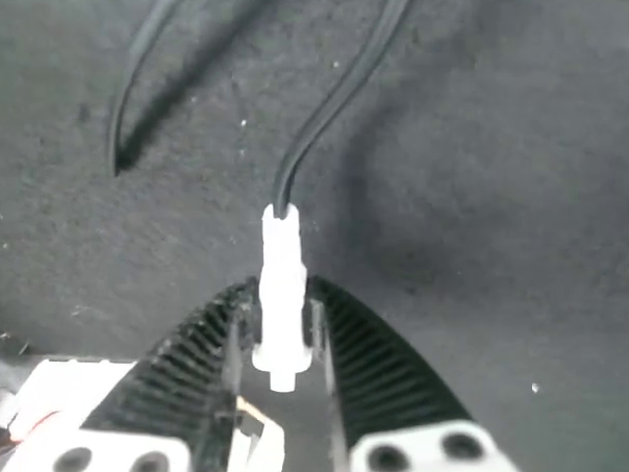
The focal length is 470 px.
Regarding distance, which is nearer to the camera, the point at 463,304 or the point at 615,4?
the point at 615,4

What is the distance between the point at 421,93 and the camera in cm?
10.4

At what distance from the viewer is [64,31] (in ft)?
0.354

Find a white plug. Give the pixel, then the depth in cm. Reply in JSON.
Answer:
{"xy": [282, 289], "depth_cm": 11.7}

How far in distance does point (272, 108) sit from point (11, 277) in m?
0.121

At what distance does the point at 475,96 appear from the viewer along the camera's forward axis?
10.3 centimetres

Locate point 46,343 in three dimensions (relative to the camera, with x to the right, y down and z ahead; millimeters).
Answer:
(-107, 43, 190)

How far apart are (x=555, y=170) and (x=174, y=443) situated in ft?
0.322

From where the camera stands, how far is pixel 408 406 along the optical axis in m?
0.086

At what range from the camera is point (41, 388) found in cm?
19.0

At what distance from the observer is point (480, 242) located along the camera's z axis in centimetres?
12.6

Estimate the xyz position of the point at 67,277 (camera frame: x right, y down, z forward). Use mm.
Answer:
(-85, 14, 163)

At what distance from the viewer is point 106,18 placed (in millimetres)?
104

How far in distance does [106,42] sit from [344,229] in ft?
0.243

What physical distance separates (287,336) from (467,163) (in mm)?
61

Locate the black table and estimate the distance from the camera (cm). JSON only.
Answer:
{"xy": [524, 195], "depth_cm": 11.6}

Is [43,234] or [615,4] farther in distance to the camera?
[43,234]

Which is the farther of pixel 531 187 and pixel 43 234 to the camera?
pixel 43 234

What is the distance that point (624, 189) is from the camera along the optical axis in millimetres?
111
